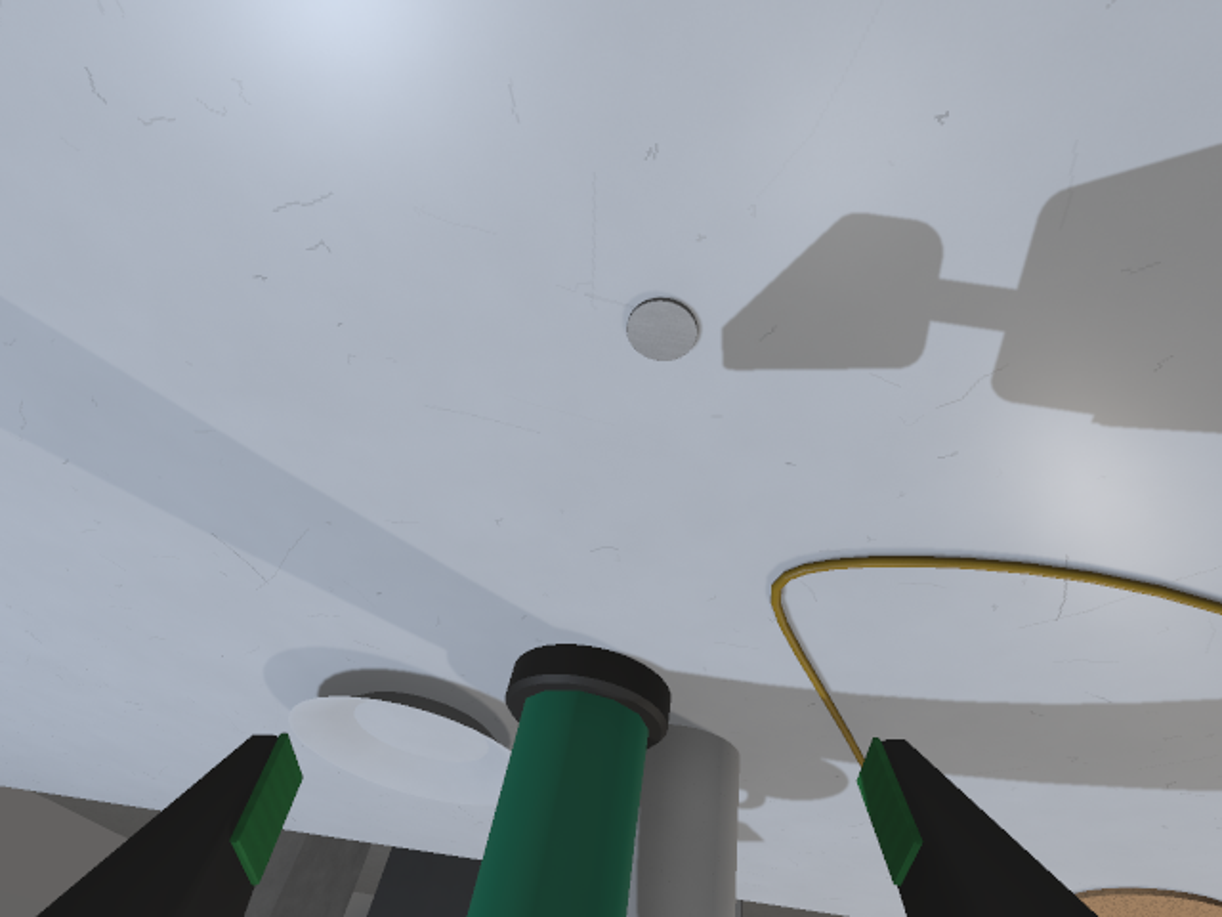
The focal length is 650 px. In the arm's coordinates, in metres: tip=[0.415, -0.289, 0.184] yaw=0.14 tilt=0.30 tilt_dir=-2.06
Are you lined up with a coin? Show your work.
Coin: at (661, 329)
Where the gripper would land: (658, 378)
Error right in the picture ≈ 0.000 m
Error up in the picture ≈ 0.019 m
Picture right, in the arm's axes = (cos(yaw), sin(yaw)) = (cos(0.14), sin(0.14)) = (0.990, 0.140)
Picture up, in the arm's axes = (-sin(yaw), cos(yaw)) = (-0.140, 0.990)
Move = error right × picture right + error up × picture up = 0.000 × (0.990, 0.140) + 0.019 × (-0.140, 0.990) = (-0.003, 0.019) m
Goal = tip + move = (0.415, -0.289) + (-0.003, 0.019) = (0.412, -0.270) m
Distance to move = √((-0.003)² + 0.019²) = 0.019 m
Lined up (within 0.02 m)? 0.019 < 0.02, so yes
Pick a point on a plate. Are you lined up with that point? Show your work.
Plate: at (405, 746)
Where the gripper would land: (658, 378)
Error right in the picture ≈ -0.154 m
Error up in the picture ≈ -0.358 m
Picture right, in the arm's axes = (cos(yaw), sin(yaw)) = (cos(0.14), sin(0.14)) = (0.990, 0.140)
Picture up, in the arm's axes = (-sin(yaw), cos(yaw)) = (-0.140, 0.990)
Move = error right × picture right + error up × picture up = -0.154 × (0.990, 0.140) + (-0.358) × (-0.140, 0.990) = (-0.102, -0.376) m
Goal = tip + move = (0.415, -0.289) + (-0.102, -0.376) = (0.313, -0.665) m
Distance to move = √((-0.102)² + (-0.376)²) = 0.390 m
Lined up (within 0.02 m)? 0.390 ≥ 0.02, so no
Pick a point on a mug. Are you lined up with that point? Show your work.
Mug: at (686, 828)
Where the gripper would land: (658, 378)
Error right in the picture ≈ 0.043 m
Error up in the picture ≈ -0.249 m
Picture right, in the arm's axes = (cos(yaw), sin(yaw)) = (cos(0.14), sin(0.14)) = (0.990, 0.140)
Picture up, in the arm's axes = (-sin(yaw), cos(yaw)) = (-0.140, 0.990)
Move = error right × picture right + error up × picture up = 0.043 × (0.990, 0.140) + (-0.249) × (-0.140, 0.990) = (0.077, -0.240) m
Goal = tip + move = (0.415, -0.289) + (0.077, -0.240) = (0.492, -0.529) m
Distance to move = √(0.077² + (-0.240)²) = 0.252 m
Lined up (within 0.02 m)? 0.252 ≥ 0.02, so no
